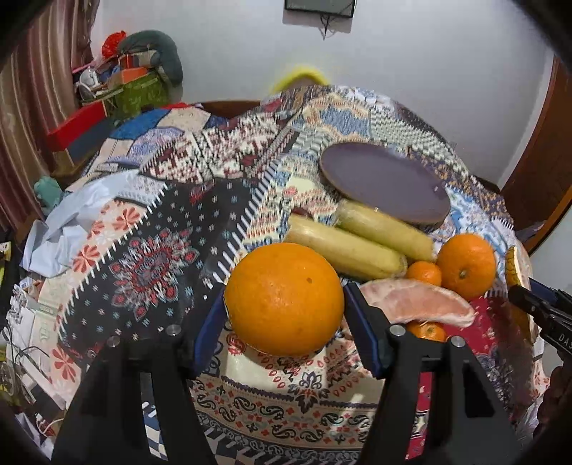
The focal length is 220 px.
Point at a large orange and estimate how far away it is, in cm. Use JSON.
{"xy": [284, 299], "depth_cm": 9.2}
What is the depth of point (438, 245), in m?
0.210
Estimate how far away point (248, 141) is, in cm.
28.7
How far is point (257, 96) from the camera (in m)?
1.289
